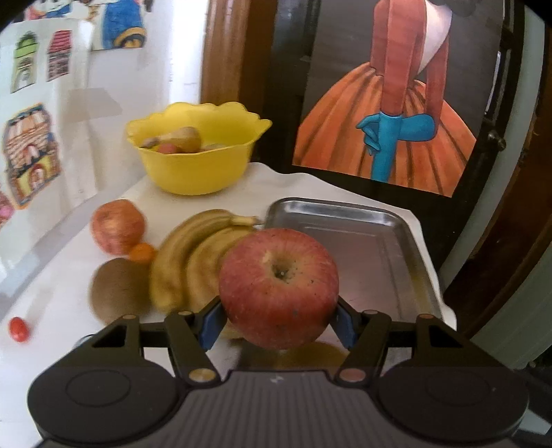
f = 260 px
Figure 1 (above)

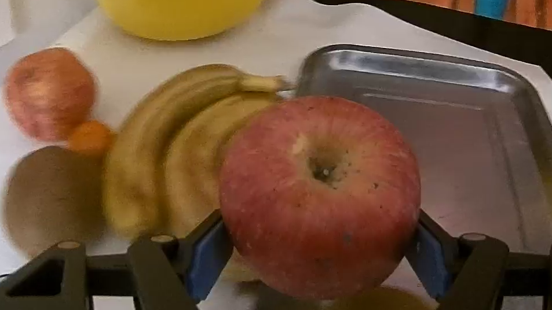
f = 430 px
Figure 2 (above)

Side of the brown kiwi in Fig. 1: left.
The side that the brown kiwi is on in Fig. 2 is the left.
